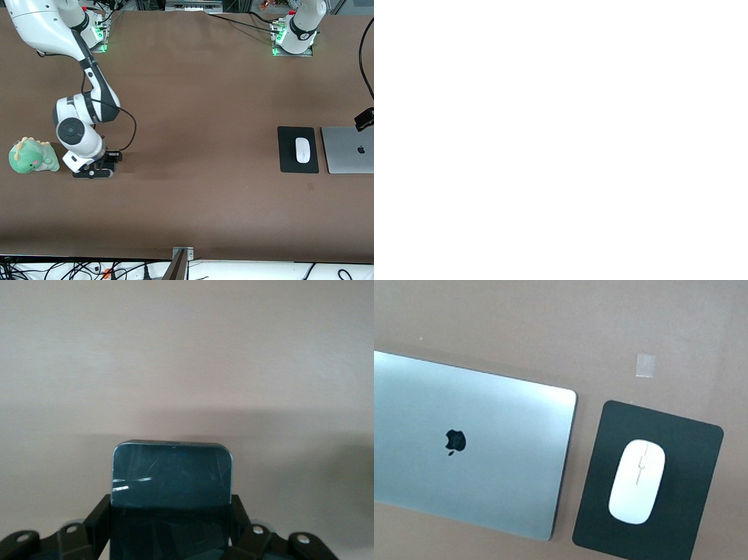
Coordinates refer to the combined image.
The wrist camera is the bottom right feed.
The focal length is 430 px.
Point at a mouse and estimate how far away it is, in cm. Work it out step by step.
Pixel: (635, 481)
Edges: (625, 523), (648, 442)
Span in the image = √((648 − 625)² + (523 − 442)²) = 84 px
Real span ≈ 11.5 cm
Depth = focal length × real span / span in the image = 430 × 11.5 / 84 = 58.9 cm
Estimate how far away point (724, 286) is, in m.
0.550
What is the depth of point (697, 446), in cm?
56.7
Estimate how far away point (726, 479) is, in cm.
56.8
